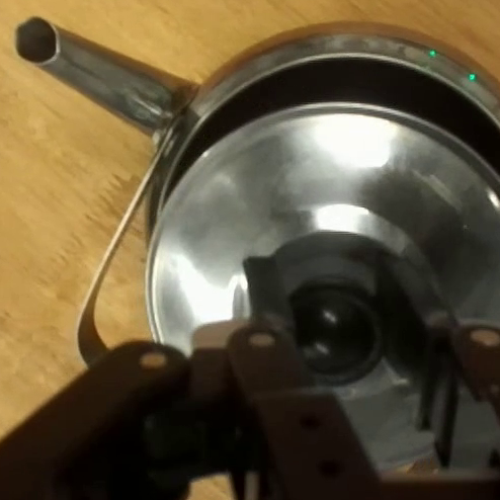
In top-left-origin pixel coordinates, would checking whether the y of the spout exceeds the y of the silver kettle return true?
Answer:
no
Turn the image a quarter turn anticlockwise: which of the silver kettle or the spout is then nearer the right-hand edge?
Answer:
the silver kettle
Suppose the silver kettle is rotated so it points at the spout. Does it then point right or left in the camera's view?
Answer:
left
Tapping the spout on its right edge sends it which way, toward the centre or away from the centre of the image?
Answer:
away from the centre
